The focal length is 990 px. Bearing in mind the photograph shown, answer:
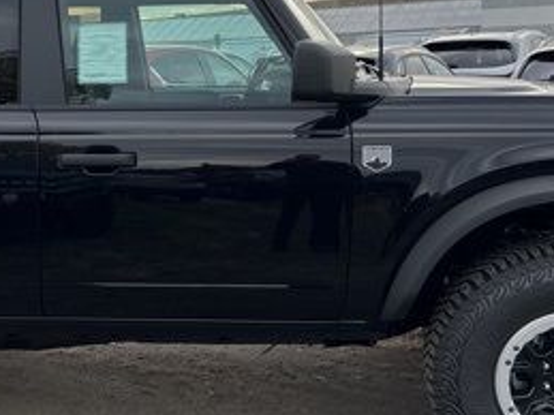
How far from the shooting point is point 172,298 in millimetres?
3476

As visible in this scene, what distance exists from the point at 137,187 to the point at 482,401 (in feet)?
4.50

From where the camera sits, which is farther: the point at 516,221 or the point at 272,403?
the point at 272,403

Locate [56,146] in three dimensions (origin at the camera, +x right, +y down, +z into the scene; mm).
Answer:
(-764, -211, 3370)

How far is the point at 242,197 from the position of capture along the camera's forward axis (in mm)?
3390

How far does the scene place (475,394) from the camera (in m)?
3.44

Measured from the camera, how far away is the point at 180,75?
350cm

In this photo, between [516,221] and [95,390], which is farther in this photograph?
[95,390]

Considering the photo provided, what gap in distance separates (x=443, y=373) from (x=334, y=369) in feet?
4.65

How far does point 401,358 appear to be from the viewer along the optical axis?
198 inches

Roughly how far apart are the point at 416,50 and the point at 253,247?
347 inches

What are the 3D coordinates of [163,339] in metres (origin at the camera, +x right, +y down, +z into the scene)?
(-0.42, 0.48, 3.64)

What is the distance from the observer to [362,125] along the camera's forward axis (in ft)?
11.2

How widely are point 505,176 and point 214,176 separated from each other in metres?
0.98

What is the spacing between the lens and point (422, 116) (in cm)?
343

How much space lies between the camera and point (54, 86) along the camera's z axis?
3443 mm

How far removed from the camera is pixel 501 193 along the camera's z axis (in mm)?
3413

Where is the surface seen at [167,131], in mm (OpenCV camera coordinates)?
(-377, -262, 3379)

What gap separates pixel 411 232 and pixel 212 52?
95 cm

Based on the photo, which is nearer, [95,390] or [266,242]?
[266,242]

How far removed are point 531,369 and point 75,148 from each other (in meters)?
1.73
